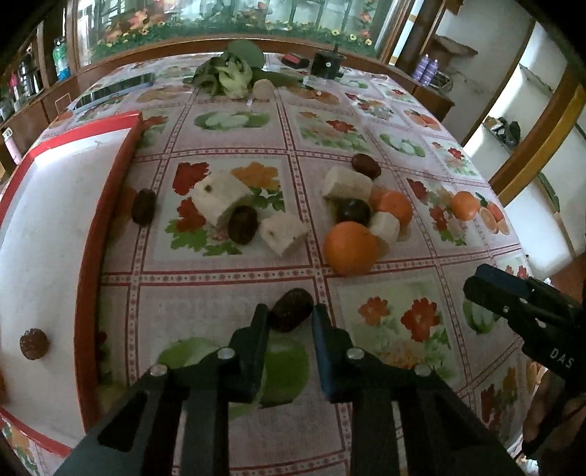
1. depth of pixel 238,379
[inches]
2.7in
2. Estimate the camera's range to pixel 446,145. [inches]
12.2in
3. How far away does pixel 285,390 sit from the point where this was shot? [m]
0.109m
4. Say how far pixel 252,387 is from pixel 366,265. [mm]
99mm
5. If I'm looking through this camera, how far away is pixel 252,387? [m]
0.067m
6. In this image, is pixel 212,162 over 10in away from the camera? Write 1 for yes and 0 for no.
0
